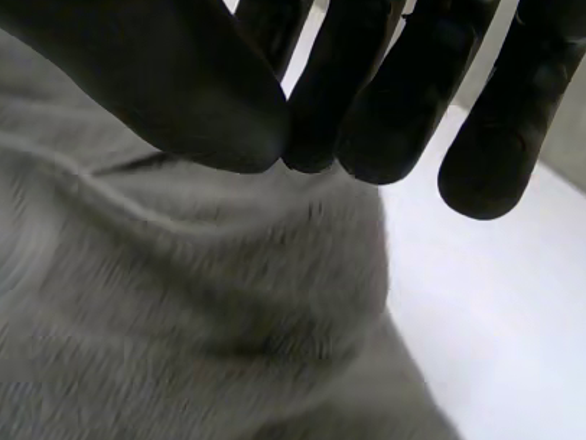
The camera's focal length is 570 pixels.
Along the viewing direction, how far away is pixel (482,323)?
About 0.371 m.
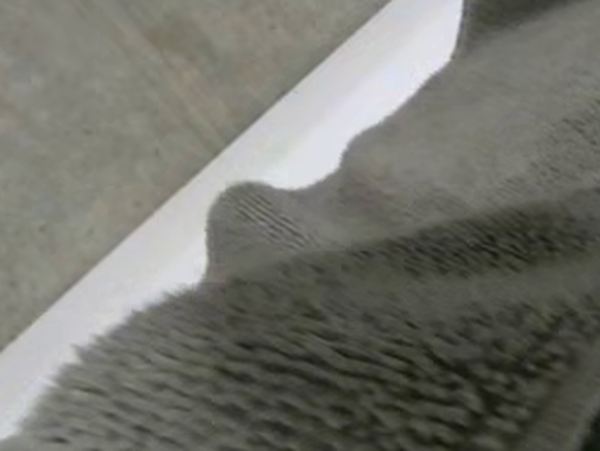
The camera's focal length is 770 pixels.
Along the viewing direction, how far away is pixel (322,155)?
About 0.536 m.
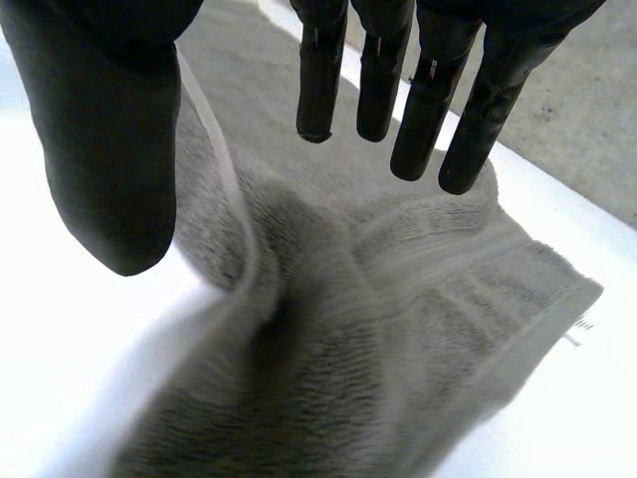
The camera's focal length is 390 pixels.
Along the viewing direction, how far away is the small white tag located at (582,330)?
About 0.320 m.
